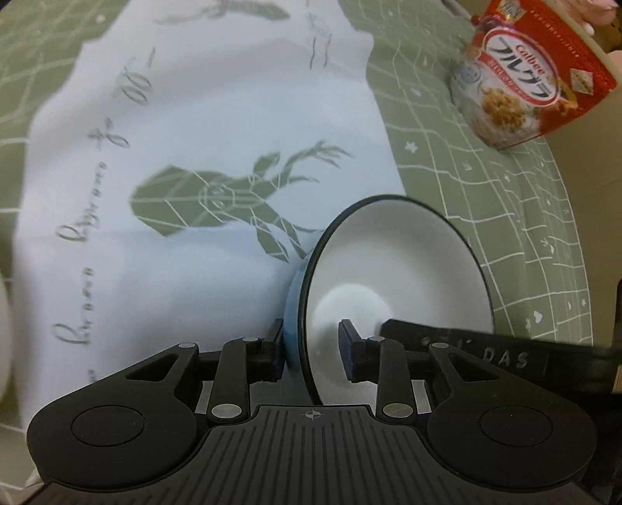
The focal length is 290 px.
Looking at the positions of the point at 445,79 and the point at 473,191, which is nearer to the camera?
the point at 473,191

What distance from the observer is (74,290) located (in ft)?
0.423

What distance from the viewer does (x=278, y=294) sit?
17.5 cm

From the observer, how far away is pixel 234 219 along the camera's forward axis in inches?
6.96

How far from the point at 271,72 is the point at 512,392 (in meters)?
0.269

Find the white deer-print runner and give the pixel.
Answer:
(186,147)

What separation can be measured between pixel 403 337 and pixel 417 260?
53 millimetres

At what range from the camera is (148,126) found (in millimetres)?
168

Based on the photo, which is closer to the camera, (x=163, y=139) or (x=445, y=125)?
(x=163, y=139)

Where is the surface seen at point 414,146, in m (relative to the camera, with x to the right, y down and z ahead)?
(0.105, -0.112, 0.264)

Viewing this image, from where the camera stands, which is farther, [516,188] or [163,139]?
[516,188]

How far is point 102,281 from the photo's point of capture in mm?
138

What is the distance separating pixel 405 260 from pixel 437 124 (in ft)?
0.700

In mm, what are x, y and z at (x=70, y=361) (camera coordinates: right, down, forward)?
(-138, 60, 118)

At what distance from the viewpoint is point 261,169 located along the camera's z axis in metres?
0.193

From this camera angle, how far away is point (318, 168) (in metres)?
0.211

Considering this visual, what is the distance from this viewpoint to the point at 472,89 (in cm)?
32.5

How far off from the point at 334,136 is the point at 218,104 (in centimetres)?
9.7

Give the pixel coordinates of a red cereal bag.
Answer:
[533,74]
